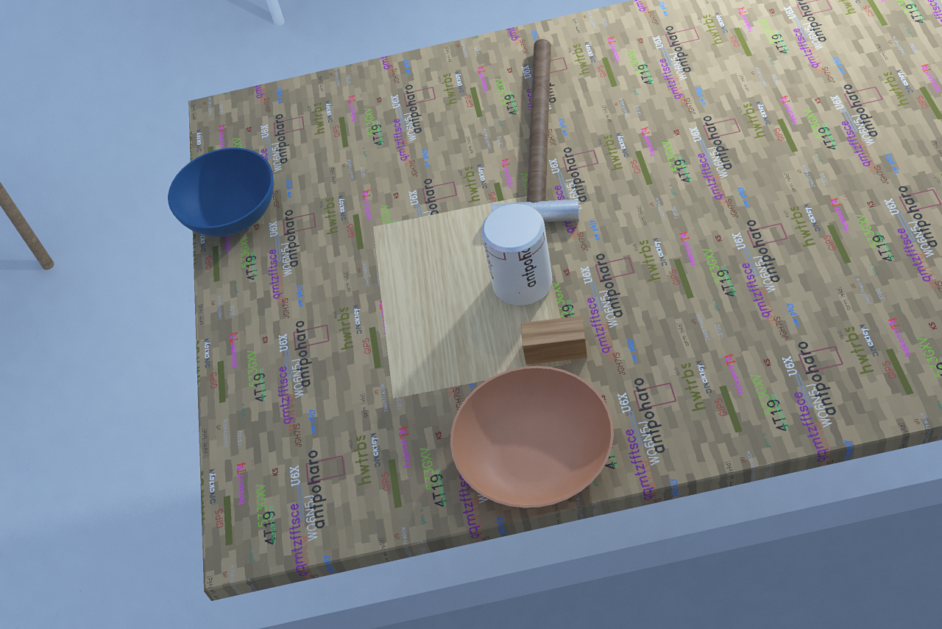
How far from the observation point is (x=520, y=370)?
4.451 feet

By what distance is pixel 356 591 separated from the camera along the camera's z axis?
218.7 cm

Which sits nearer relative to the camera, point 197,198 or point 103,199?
point 197,198

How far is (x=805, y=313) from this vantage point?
1397mm

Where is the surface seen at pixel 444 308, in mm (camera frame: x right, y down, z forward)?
(-32, -7, 1476)

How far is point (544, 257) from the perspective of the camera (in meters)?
1.42

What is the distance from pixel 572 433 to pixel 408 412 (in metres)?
0.20

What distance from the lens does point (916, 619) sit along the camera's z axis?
43.12 inches

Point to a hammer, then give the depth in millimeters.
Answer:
(540, 144), 1585 millimeters

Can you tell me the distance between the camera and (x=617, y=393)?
4.490ft

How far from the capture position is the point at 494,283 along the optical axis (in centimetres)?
145.1

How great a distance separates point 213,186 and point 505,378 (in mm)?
543

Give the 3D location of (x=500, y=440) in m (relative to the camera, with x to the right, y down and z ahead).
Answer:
(0.033, 0.141, 1.349)

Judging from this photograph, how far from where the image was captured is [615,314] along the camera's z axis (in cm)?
143.5

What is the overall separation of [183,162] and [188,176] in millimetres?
1359

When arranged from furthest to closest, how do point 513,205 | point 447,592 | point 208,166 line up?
point 208,166
point 513,205
point 447,592

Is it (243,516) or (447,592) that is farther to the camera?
(243,516)

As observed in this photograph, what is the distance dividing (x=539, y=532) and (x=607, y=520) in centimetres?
12.7

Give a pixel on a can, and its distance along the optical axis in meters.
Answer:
[517, 254], 1.379 meters
